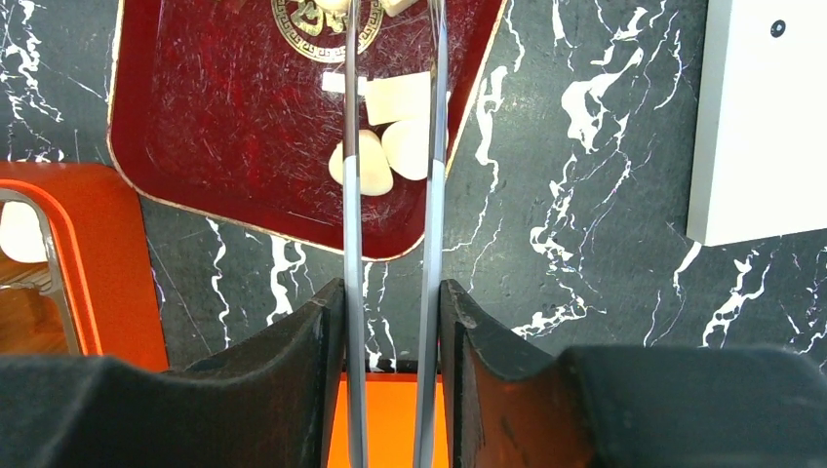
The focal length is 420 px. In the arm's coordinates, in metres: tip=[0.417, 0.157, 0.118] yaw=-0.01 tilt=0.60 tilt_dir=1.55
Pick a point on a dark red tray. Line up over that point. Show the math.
Dark red tray: pixel (225, 117)
Going straight down, the gripper lands at: (397, 222)
Gap right in the image ≈ -0.090 m
Gap up in the image ≈ 0.059 m
Image right, in the arm's axes = (cos(yaw), sin(yaw)) = (cos(-0.01), sin(-0.01)) = (1.000, -0.010)
Image up, in the arm's axes = (-sin(yaw), cos(yaw)) = (0.010, 1.000)
Move = gap right × image right + gap up × image up = -0.090 × (1.000, -0.010) + 0.059 × (0.010, 1.000) = (-0.089, 0.060) m
Goal = tip + move = (0.417, 0.157) + (-0.089, 0.060) = (0.328, 0.217) m
Length of the move = √((-0.089)² + 0.060²) = 0.107 m
Lined up before the move (within 0.02 m)? 0.107 ≥ 0.02, so no
